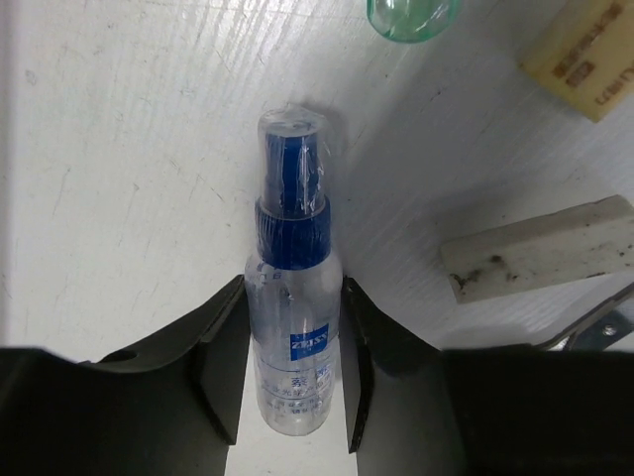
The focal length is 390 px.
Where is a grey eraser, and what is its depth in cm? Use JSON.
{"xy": [540, 253], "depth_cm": 11.8}
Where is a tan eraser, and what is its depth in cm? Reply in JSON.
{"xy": [584, 59], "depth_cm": 8.5}
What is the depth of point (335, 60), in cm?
10.4
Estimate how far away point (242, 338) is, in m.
0.124
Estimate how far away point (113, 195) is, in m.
0.140
